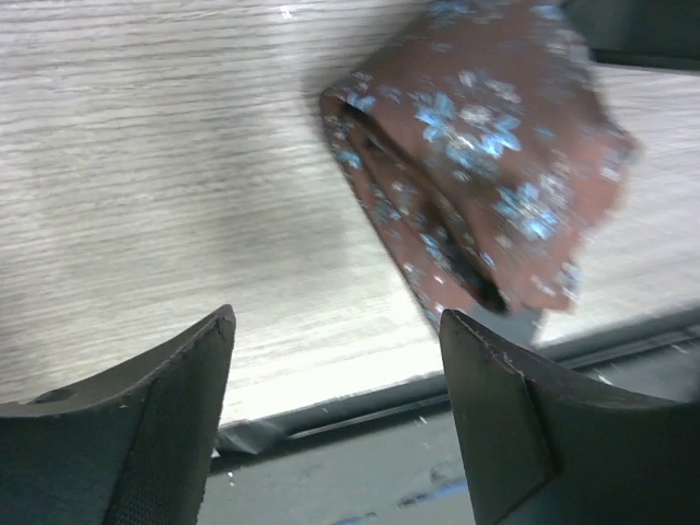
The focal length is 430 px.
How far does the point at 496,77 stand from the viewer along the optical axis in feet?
0.407

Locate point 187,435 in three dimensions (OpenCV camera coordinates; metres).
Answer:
(-0.039, 0.041, 0.102)

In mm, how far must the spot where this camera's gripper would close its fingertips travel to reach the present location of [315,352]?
65

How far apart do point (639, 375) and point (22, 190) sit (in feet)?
1.159

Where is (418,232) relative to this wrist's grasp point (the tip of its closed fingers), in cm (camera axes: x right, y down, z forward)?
(3.2, -3.2, 3.4)

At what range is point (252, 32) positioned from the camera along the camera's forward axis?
151 millimetres

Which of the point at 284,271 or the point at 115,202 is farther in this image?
the point at 284,271

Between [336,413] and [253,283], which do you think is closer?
[253,283]

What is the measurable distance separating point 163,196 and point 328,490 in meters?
0.184

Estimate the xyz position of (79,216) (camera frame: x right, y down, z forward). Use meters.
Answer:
(-0.100, -0.018, 0.157)

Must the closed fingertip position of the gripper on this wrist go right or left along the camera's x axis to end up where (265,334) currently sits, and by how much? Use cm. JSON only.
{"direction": "left", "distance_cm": 3.6}

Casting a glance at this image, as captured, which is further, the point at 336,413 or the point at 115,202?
the point at 336,413

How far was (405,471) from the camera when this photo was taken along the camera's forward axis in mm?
255

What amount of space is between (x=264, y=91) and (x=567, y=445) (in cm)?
14.7

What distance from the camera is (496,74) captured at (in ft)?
0.407

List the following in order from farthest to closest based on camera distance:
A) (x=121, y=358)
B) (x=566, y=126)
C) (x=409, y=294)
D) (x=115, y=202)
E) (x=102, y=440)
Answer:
1. (x=409, y=294)
2. (x=121, y=358)
3. (x=115, y=202)
4. (x=566, y=126)
5. (x=102, y=440)

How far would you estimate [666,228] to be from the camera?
0.245 metres

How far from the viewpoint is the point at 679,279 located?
0.871 ft

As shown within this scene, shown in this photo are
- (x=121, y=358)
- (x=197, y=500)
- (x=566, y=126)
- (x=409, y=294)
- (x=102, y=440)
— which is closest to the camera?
(x=102, y=440)

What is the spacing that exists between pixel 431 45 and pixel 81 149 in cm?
12.3

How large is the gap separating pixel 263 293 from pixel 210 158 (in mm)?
61

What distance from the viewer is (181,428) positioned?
0.320 feet

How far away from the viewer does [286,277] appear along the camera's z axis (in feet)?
0.620

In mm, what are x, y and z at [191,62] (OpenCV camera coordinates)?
(-56, -71, 150)

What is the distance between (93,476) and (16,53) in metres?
0.139

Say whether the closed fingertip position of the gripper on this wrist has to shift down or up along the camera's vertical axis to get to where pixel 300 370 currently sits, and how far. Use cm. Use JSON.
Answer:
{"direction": "down", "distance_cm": 3.3}

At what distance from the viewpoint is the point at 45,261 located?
15.9cm
